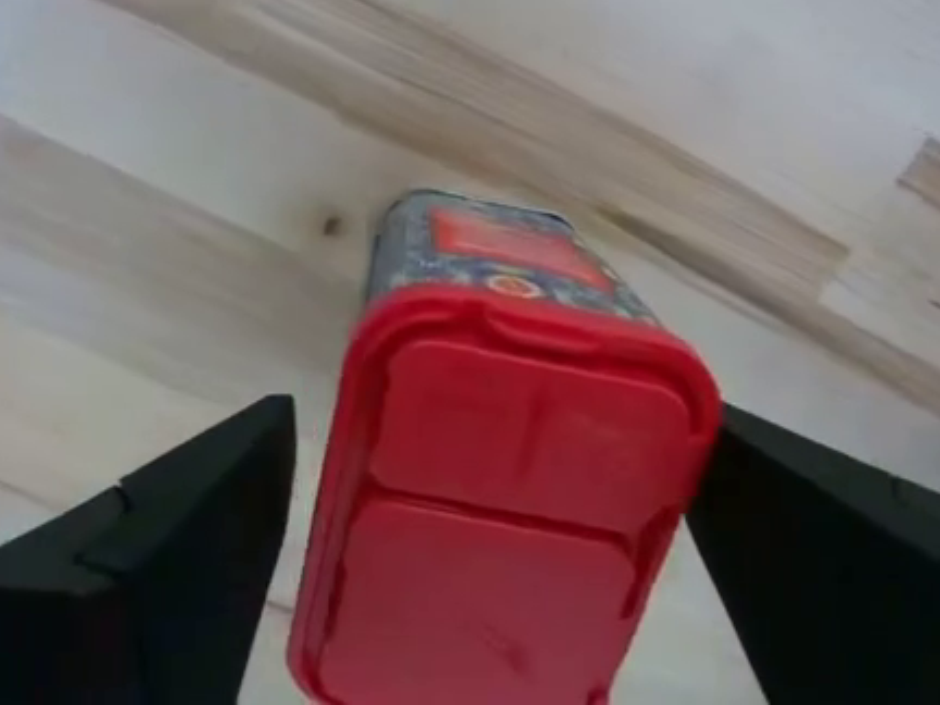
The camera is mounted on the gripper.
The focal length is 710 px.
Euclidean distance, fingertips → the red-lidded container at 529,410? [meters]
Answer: 0.025 m
